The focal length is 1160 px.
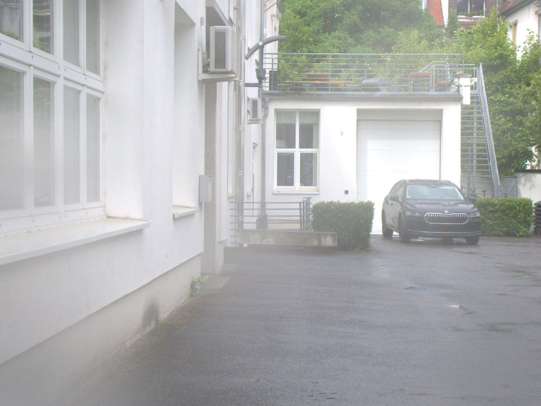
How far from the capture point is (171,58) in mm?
10685

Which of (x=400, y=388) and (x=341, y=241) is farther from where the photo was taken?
(x=341, y=241)

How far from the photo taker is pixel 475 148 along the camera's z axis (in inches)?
1515

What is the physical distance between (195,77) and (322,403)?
651 cm

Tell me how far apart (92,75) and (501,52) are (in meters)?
36.8

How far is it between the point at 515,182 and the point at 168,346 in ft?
116

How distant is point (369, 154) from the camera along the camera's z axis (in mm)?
33847

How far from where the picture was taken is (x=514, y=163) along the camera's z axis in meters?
44.0

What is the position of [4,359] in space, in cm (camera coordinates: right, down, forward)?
(-128, 75, 561)

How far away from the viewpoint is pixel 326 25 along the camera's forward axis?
60.5m

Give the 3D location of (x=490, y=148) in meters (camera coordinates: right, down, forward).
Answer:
(8.17, -2.00, 43.04)

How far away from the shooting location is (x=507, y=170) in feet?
121

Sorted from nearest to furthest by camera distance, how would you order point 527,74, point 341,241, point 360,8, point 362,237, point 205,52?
1. point 205,52
2. point 341,241
3. point 362,237
4. point 527,74
5. point 360,8

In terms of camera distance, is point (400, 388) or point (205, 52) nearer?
point (400, 388)

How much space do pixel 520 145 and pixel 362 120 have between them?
1245 cm

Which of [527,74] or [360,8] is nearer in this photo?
[527,74]

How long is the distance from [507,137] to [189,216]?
33.3 metres

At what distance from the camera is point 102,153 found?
31.7ft

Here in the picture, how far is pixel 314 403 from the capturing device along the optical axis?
7479mm

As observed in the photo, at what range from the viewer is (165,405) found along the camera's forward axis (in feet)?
23.7

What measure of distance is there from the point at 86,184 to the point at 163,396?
2.07 metres

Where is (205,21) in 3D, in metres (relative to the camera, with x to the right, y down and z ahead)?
(-0.74, -2.07, 13.37)

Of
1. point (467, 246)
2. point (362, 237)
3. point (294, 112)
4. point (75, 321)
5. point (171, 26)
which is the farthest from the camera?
point (294, 112)
